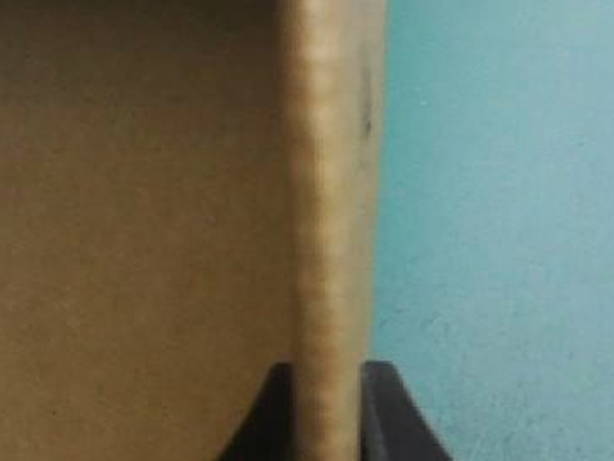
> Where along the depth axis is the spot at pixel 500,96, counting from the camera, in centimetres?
47.3 cm.
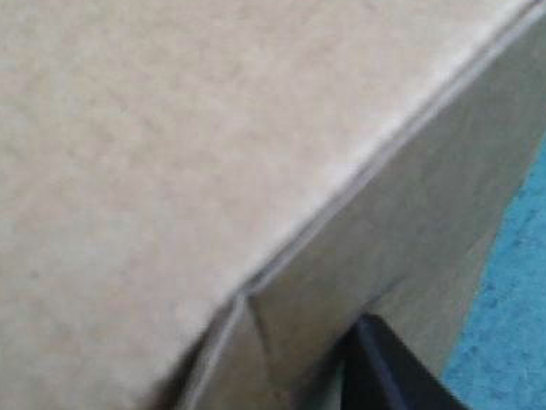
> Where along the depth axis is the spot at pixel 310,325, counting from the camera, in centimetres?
9.4 cm.
